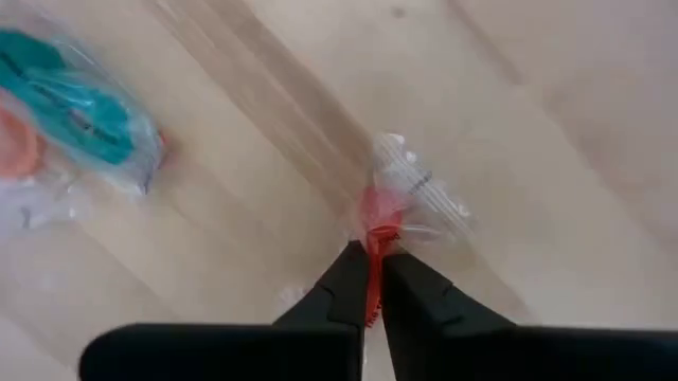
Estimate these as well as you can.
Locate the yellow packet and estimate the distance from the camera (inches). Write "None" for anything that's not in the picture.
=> None
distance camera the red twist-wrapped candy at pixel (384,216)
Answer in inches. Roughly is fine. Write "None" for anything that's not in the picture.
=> 4in
